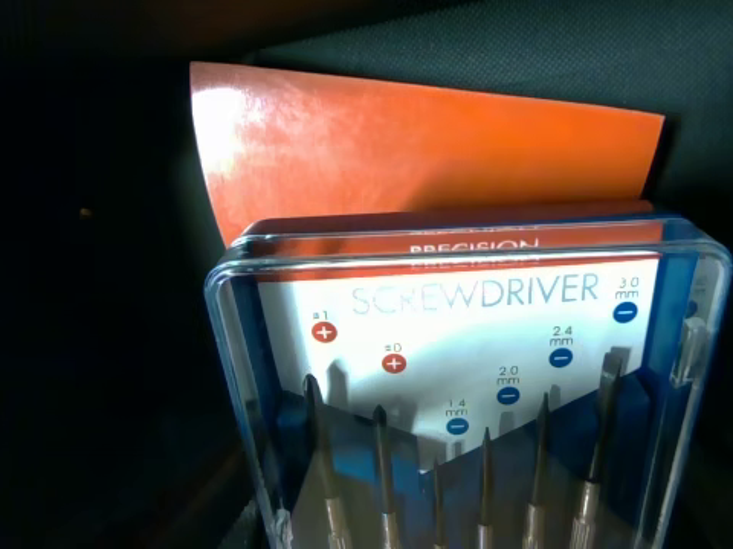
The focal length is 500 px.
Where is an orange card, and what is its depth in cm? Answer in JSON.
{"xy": [326, 145], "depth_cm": 10.8}
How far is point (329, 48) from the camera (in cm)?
10.8
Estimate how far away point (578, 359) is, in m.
0.075
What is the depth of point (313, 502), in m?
0.081
